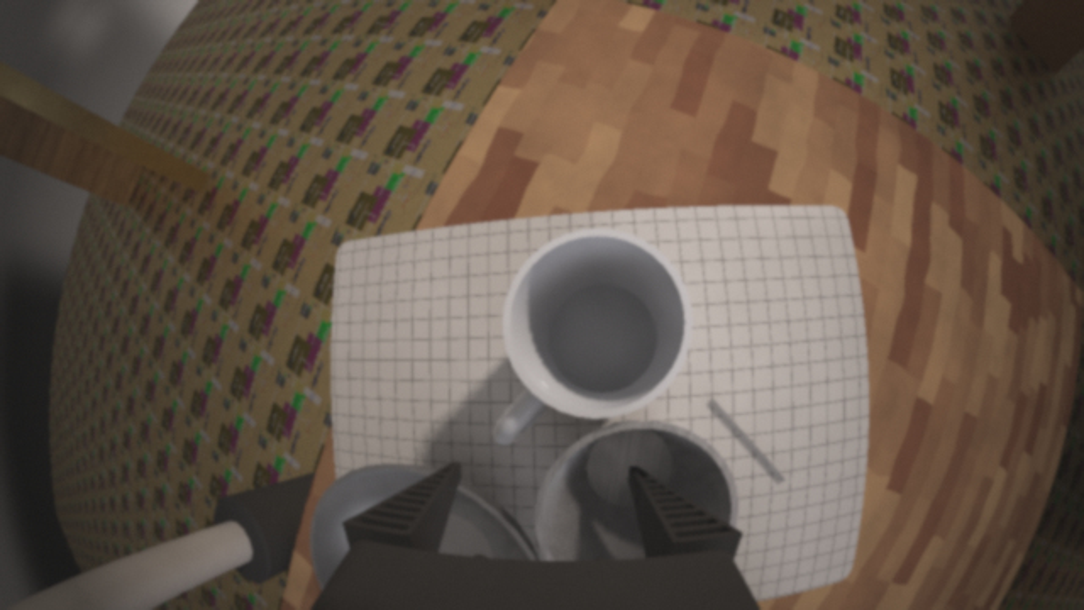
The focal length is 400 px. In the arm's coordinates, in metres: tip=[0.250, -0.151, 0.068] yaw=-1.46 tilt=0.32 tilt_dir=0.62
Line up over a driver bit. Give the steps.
Driver bit: at (744, 436)
Going straight down, the gripper lands at: (562, 445)
Offset right in the picture ≈ 0.112 m
Offset up in the picture ≈ 0.007 m
Picture right, in the arm's axes = (cos(yaw), sin(yaw)) = (cos(-1.46), sin(-1.46)) = (0.111, -0.994)
Picture up, in the arm's axes = (-sin(yaw), cos(yaw)) = (0.994, 0.111)
Move = offset right × picture right + offset up × picture up = 0.112 × (0.111, -0.994) + 0.007 × (0.994, 0.111) = (0.019, -0.111) m
New position = tip + move = (0.250, -0.151) + (0.019, -0.111) = (0.269, -0.262) m
Distance to move = √(0.019² + (-0.111)²) = 0.113 m
Lined up before moving (within 0.02 m)? 0.113 ≥ 0.02, so no
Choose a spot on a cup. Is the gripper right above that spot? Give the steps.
Cup: at (603, 493)
Going straight down, the gripper lands at: (562, 445)
Offset right in the picture ≈ 0.026 m
Offset up in the picture ≈ -0.029 m
Picture right, in the arm's axes = (cos(yaw), sin(yaw)) = (cos(-1.46), sin(-1.46)) = (0.111, -0.994)
Picture up, in the arm's axes = (-sin(yaw), cos(yaw)) = (0.994, 0.111)
Move = offset right × picture right + offset up × picture up = 0.026 × (0.111, -0.994) + (-0.029) × (0.994, 0.111) = (-0.026, -0.029) m
New position = tip + move = (0.250, -0.151) + (-0.026, -0.029) = (0.224, -0.180) m
Distance to move = √((-0.026)² + (-0.029)²) = 0.039 m
Lined up (within 0.02 m)? 0.039 ≥ 0.02, so no
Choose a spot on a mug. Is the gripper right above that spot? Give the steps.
Mug: at (593, 327)
Going straight down, the gripper lands at: (562, 445)
Offset right in the picture ≈ 0.017 m
Offset up in the picture ≈ 0.074 m
Picture right, in the arm's axes = (cos(yaw), sin(yaw)) = (cos(-1.46), sin(-1.46)) = (0.111, -0.994)
Picture up, in the arm's axes = (-sin(yaw), cos(yaw)) = (0.994, 0.111)
Move = offset right × picture right + offset up × picture up = 0.017 × (0.111, -0.994) + 0.074 × (0.994, 0.111) = (0.075, -0.009) m
New position = tip + move = (0.250, -0.151) + (0.075, -0.009) = (0.325, -0.160) m
Distance to move = √(0.075² + (-0.009)²) = 0.076 m
Lined up (within 0.02 m)? 0.076 ≥ 0.02, so no
